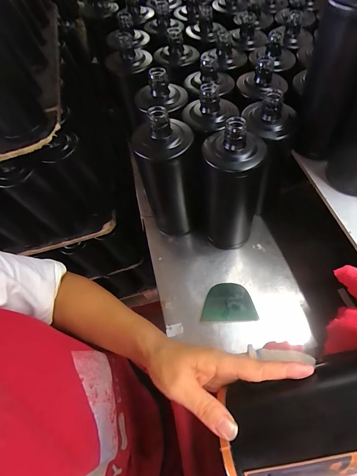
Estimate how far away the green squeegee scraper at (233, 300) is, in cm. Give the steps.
Endpoints: (200, 316), (258, 316)
Actual size: about 8.7 cm
Size in the image = 258 - 200 = 58 px
Focal length: about 250 px
Distance = focal length * actual size / size in the image = 250 * 8.7 / 58 = 37.5 cm
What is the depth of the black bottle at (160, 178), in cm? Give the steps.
Endpoints: (162, 106), (162, 232)
Actual size: about 18.8 cm
Size in the image = 232 - 106 = 126 px
Distance = focal length * actual size / size in the image = 250 * 18.8 / 126 = 37.3 cm
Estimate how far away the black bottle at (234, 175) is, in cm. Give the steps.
Endpoints: (233, 116), (239, 247)
Actual size: about 18.9 cm
Size in the image = sqrt((239 - 233)^2 + (247 - 116)^2) = 131 px
Distance = focal length * actual size / size in the image = 250 * 18.9 / 131 = 36.1 cm
